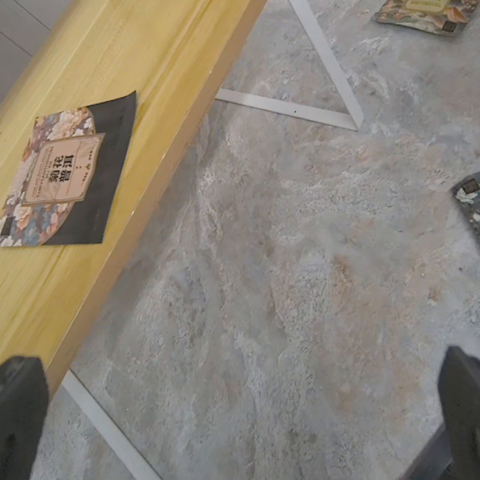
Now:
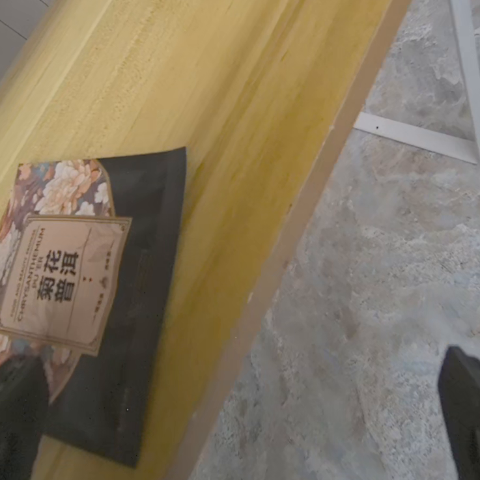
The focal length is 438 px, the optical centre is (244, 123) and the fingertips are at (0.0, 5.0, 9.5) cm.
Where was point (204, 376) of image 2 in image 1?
[138, 195]
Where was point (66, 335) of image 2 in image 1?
[65, 196]
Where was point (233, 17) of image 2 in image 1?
[168, 22]
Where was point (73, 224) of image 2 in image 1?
[70, 141]
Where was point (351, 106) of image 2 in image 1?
[222, 61]
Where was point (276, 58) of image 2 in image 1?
[188, 42]
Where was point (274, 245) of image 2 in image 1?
[177, 130]
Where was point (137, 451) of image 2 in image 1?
[102, 235]
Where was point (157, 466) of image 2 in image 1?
[113, 240]
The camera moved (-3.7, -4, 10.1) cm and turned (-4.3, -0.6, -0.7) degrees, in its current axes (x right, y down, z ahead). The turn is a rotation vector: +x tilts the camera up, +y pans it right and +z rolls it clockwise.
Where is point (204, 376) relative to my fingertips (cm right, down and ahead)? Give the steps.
Match in image 1: (138, 195)
Lens distortion: small
Without the rotation = (138, 195) rotated by (4.3, 0.6, 0.7) degrees = (143, 160)
Parallax in y = 160 - 376 = -216 px
Pixels from centre = 160 - 123 = 37 px
Depth = (focal length * move down - pixels from centre * move ahead) / parallax = (438 * (-4) - 37 * 10.1) / (-216) = (-1752 - 373.7) / (-216) = -2125.7 / (-216) = 9.8 cm
Right of the camera: about -0.9 cm
Down from the camera: about 5.3 cm
From the fingertips = (right, down, depth) - fingertips = (-0.9, 5.3, 9.8) - (0.0, 5.0, 9.5) = (-0.9, 0.3, 0.3) cm
Between the fingers? yes
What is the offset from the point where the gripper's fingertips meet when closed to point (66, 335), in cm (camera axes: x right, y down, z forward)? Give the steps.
Match in image 1: (65, 196)
Lens distortion: small
Without the rotation = (65, 196) rotated by (4.3, 0.6, 0.7) degrees = (71, 160)
Parallax in y = 160 - 335 = -175 px
Pixels from centre = 160 - 123 = 37 px
Depth = (focal length * move down - pixels from centre * move ahead) / parallax = (438 * (-4) - 37 * 10.1) / (-175) = (-1752 - 373.7) / (-175) = -2125.7 / (-175) = 12.1 cm
Right of the camera: about -4.9 cm
Down from the camera: about 5.5 cm
From the fingertips = (right, down, depth) - fingertips = (-4.9, 5.5, 12.1) - (0.0, 5.0, 9.5) = (-4.9, 0.5, 2.6) cm
Between the fingers? no
